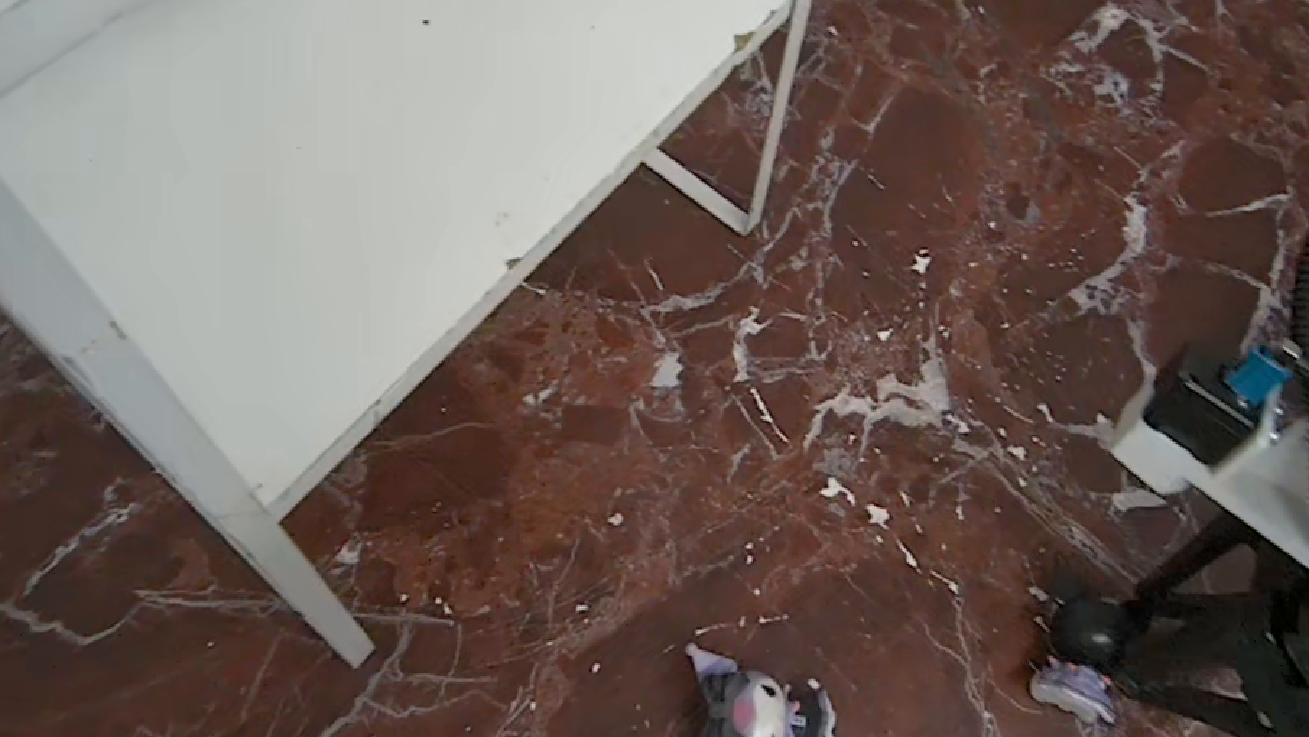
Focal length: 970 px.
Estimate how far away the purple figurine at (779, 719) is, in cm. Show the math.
Actual size ≈ 5.4 cm
Edge pixels: (705, 716), (834, 722)
Size in pixels = √((834 − 705)² + (722 − 716)²) = 129 px
Depth = focal length × actual size ÷ size in pixels = 970 × 5.4 ÷ 129 = 40.6 cm
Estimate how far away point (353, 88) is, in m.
0.36
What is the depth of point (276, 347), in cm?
31.4
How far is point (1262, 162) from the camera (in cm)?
59.5
